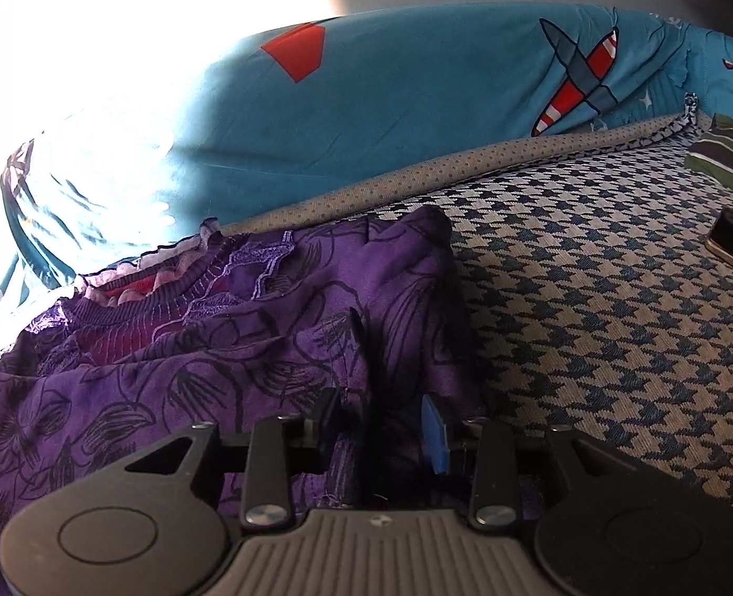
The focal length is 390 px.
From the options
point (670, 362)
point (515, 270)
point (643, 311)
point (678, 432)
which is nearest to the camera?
point (678, 432)

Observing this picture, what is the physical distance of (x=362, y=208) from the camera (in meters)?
0.332

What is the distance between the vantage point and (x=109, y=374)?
0.684 feet

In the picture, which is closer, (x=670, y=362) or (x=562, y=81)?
(x=670, y=362)

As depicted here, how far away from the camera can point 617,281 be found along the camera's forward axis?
0.717ft

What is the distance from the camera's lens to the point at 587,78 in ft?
1.127

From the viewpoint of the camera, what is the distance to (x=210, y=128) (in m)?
0.313

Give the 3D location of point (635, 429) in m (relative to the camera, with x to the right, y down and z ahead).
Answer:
(0.132, 0.064, 0.152)

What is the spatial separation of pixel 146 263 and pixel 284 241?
0.456 feet

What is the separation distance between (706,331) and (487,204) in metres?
0.196

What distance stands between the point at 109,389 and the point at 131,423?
0.105 feet

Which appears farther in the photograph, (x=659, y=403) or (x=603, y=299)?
(x=603, y=299)

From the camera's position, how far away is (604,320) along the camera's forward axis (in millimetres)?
202

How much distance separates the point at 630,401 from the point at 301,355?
0.559 ft

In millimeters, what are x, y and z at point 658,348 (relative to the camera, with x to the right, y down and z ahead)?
(167, 28, 178)

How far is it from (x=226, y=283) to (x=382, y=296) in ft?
0.444

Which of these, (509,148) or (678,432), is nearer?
(678,432)

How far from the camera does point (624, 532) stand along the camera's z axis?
0.143 ft

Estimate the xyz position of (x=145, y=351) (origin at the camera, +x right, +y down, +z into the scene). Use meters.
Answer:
(-0.142, 0.034, 0.222)

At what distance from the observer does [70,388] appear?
0.208m

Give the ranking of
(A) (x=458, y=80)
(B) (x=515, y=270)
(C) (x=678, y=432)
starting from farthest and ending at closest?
(A) (x=458, y=80)
(B) (x=515, y=270)
(C) (x=678, y=432)

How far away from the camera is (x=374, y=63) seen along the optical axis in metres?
0.316

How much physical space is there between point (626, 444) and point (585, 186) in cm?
23.9
